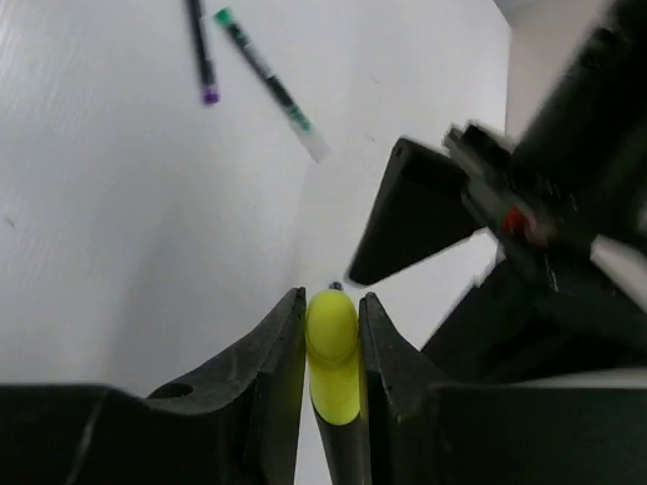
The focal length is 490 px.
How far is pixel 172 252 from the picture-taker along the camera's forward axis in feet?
1.06

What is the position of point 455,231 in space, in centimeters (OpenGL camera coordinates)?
(6.9, 0.6, -25.2)

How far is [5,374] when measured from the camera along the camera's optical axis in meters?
0.25

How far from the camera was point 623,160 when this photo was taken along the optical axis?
0.16 meters

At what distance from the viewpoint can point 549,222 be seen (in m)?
0.16

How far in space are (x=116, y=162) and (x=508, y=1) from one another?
29.91 inches

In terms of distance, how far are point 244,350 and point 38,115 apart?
0.24 metres

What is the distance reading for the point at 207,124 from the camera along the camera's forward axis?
13.75 inches

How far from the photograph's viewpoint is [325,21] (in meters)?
0.45

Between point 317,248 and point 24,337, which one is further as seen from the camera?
point 317,248

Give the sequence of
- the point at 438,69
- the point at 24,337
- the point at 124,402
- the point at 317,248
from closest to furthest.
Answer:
1. the point at 124,402
2. the point at 24,337
3. the point at 317,248
4. the point at 438,69

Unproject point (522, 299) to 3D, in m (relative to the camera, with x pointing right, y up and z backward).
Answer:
(0.061, -0.017, -0.146)

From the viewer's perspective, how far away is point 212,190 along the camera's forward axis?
0.35m

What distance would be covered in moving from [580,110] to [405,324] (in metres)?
0.37

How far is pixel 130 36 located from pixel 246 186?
123 millimetres

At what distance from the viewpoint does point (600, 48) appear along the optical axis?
0.543ft

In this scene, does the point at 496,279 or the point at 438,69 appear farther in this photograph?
the point at 438,69

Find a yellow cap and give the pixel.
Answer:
(333, 343)
